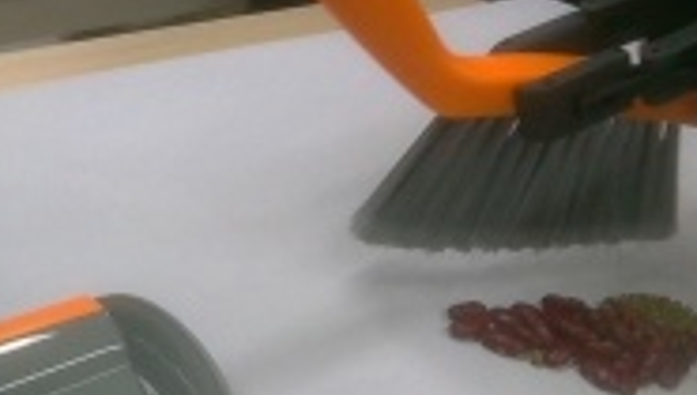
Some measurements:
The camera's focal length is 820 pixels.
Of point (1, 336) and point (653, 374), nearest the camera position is point (1, 336).
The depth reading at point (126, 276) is 300 millimeters.
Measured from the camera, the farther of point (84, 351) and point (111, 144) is point (111, 144).
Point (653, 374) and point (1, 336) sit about 222 millimeters from each other.
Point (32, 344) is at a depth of 250 millimeters.
